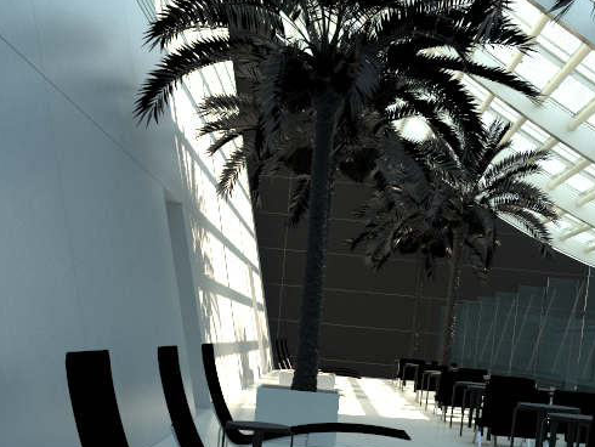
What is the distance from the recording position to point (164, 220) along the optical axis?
49.0ft

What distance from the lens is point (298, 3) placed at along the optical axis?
1280 centimetres

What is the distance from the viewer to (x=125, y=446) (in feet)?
18.1

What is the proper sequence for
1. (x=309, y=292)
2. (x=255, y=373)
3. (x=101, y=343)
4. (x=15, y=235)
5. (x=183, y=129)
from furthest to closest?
(x=255, y=373)
(x=183, y=129)
(x=309, y=292)
(x=101, y=343)
(x=15, y=235)

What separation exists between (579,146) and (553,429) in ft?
49.5

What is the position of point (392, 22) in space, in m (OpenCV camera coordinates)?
(1.08, -2.20, 12.76)

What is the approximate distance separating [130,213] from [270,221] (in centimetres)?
2594

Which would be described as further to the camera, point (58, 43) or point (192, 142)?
point (192, 142)

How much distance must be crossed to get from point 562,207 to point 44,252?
25129 mm

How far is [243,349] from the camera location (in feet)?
82.5

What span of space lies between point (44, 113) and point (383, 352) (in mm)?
29609

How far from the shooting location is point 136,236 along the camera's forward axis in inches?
487

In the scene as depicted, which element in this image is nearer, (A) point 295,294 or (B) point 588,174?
(B) point 588,174

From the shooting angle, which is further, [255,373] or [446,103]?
[255,373]

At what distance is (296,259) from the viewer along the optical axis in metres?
38.0

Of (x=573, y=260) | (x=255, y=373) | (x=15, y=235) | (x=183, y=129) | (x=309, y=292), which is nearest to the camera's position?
(x=15, y=235)

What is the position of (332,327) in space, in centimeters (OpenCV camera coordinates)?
(122, 363, 3771)

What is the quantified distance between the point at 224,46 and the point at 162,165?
110 inches

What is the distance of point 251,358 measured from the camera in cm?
2743

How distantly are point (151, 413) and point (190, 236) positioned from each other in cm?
657

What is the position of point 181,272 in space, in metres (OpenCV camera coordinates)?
(-1.85, 0.78, 17.15)

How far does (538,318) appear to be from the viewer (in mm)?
20966

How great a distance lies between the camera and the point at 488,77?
13.4m
